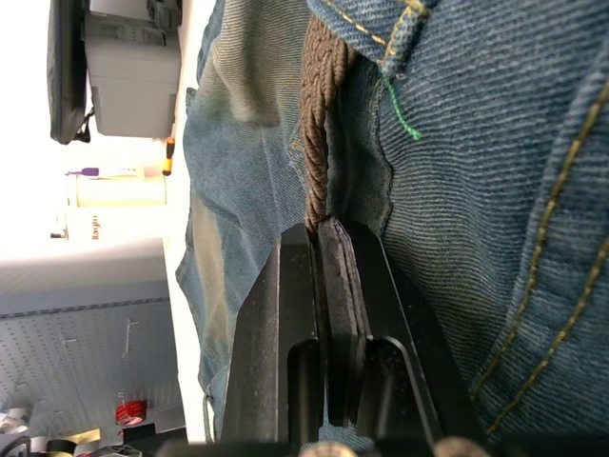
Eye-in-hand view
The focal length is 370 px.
**How far away does point (417,237) sit from the point where this was shot? Report lengths in inches.**
3.3

**If I'm looking through this camera, how far away is point (476,206)? Report lengths in inches.**
2.6

**2 inches — is point (324,169) closer than that to the camera?**
Nope.

